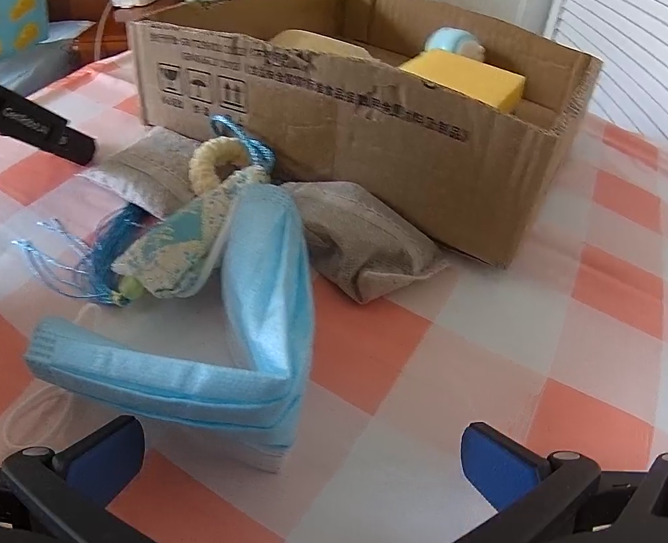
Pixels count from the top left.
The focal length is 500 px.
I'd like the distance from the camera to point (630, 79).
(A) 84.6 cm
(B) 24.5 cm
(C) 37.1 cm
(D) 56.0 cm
D
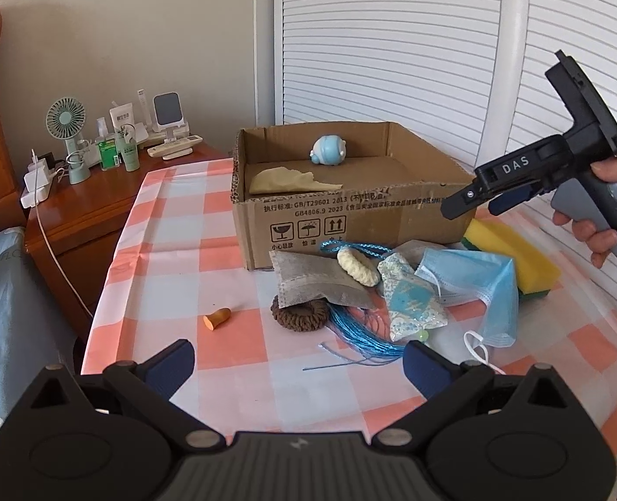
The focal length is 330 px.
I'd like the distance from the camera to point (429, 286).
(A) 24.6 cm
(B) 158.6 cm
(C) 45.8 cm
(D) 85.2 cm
A
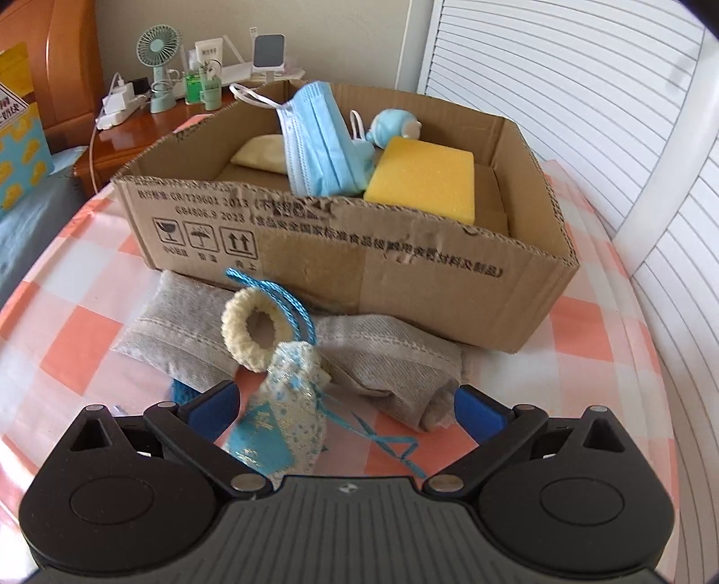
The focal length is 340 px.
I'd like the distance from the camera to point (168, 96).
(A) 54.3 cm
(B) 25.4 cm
A
